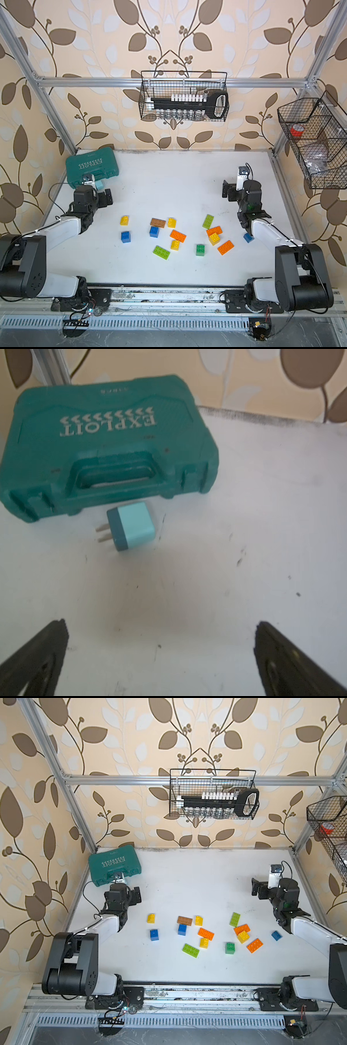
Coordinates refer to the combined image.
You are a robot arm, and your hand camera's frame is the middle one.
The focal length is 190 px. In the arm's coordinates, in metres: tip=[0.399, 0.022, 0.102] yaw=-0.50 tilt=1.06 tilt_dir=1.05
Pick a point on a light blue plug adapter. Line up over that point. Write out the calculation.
Light blue plug adapter: pixel (131, 526)
Spot straight below the gripper: (157, 644)
Error right in the picture ≈ -0.028 m
Error up in the picture ≈ 0.097 m
Picture right, in the arm's axes = (cos(yaw), sin(yaw)) = (cos(-0.50), sin(-0.50)) = (0.878, -0.479)
Picture up, in the arm's axes = (-sin(yaw), cos(yaw)) = (0.479, 0.878)
Move = error right × picture right + error up × picture up = -0.028 × (0.878, -0.479) + 0.097 × (0.479, 0.878) = (0.022, 0.099) m
Goal = tip + move = (0.399, 0.022) + (0.022, 0.099) = (0.421, 0.121) m
Length of the move = √(0.022² + 0.099²) = 0.101 m
Lined up before moving (within 0.02 m)? 0.101 ≥ 0.02, so no
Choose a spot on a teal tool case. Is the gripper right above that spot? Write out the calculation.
Teal tool case: pixel (106, 448)
Spot straight below the gripper: (157, 644)
Error right in the picture ≈ -0.060 m
Error up in the picture ≈ 0.176 m
Picture right, in the arm's axes = (cos(yaw), sin(yaw)) = (cos(-0.50), sin(-0.50)) = (0.878, -0.479)
Picture up, in the arm's axes = (-sin(yaw), cos(yaw)) = (0.479, 0.878)
Move = error right × picture right + error up × picture up = -0.060 × (0.878, -0.479) + 0.176 × (0.479, 0.878) = (0.032, 0.183) m
Goal = tip + move = (0.399, 0.022) + (0.032, 0.183) = (0.431, 0.205) m
Length of the move = √(0.032² + 0.183²) = 0.186 m
Lined up (within 0.02 m)? 0.186 ≥ 0.02, so no
